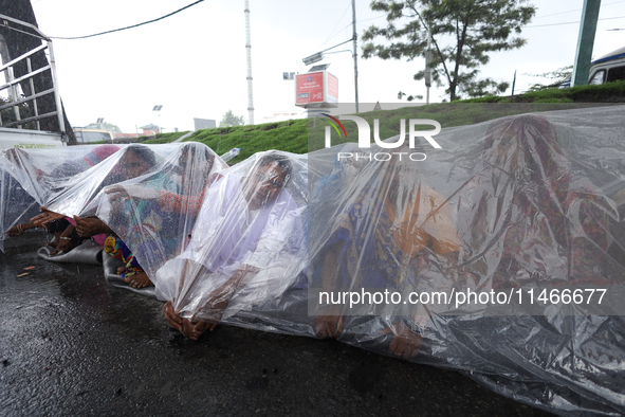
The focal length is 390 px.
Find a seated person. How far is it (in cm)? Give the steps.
Position in the image: (387, 249)
Endpoints: (368, 338), (408, 149)
Apparent span = sqrt((408 - 368)^2 + (338 - 149)^2) = 193 px
Physical span: about 85.0 cm
Depth = focal length * physical span / apparent span = 390 * 85.0 / 193 = 171.8 cm
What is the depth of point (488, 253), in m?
1.595
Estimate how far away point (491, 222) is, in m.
1.614
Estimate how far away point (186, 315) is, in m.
1.727
